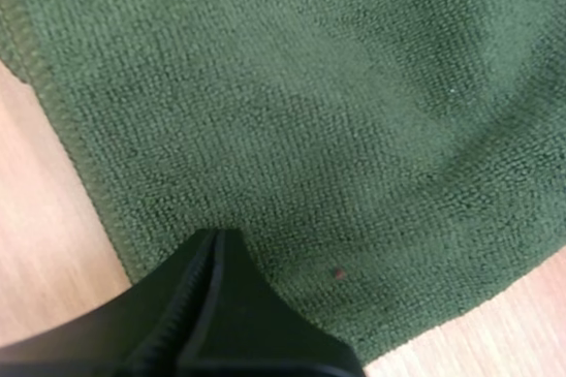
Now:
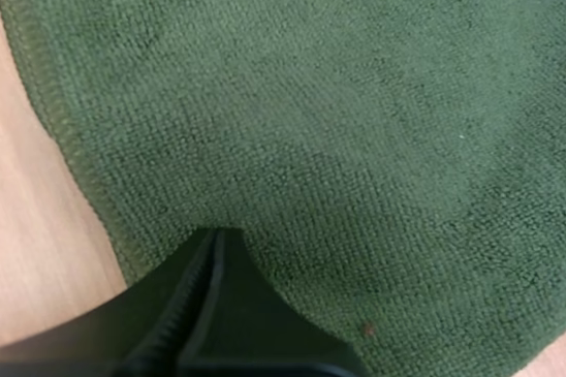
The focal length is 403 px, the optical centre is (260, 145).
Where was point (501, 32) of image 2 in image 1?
out of view
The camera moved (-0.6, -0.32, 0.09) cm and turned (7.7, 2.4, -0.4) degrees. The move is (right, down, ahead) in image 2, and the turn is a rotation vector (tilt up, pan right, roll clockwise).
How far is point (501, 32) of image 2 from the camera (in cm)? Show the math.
Match in image 1: out of view, so can't triangulate
Depth by eye ≈ 15.1 cm
